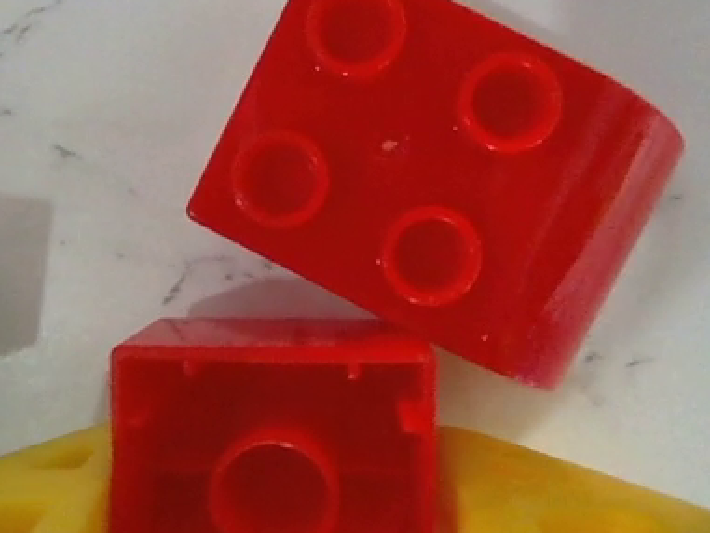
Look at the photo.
distance from pixel column 567, row 185 to the red lego at pixel column 271, row 505: 4.2 cm
lens-to-pixel column 163, row 464 distance: 7.1 cm
distance camera to the red lego at pixel column 271, row 505: 7.0 cm
closer to camera (pixel column 286, row 464 vs pixel column 669, row 273): Pixel column 286, row 464
3D distance between pixel column 163, row 464 and pixel column 263, row 174: 3.0 cm
pixel column 690, row 431-pixel column 399, row 498 closer to camera: Pixel column 399, row 498
measured depth of pixel column 263, row 174: 7.1 cm
pixel column 567, row 185 camera depth: 7.3 cm
